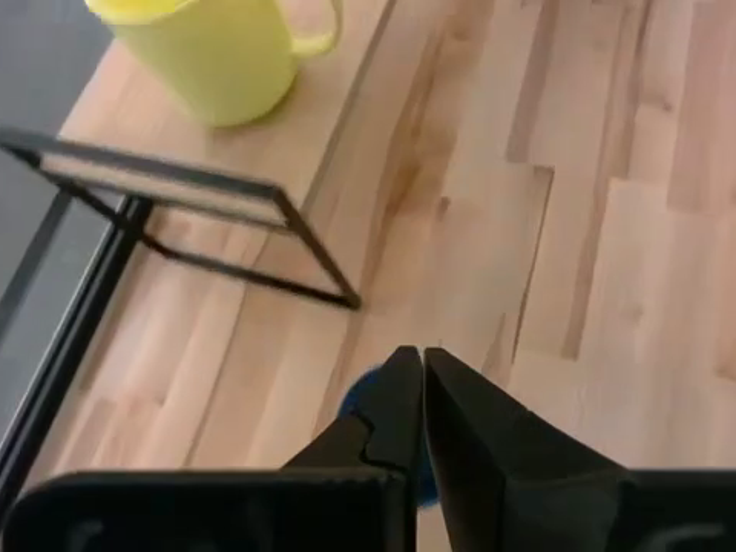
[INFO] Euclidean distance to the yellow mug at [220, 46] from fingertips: 20.8 centimetres
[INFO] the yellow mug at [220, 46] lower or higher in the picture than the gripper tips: higher
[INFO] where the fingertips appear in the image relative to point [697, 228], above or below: below
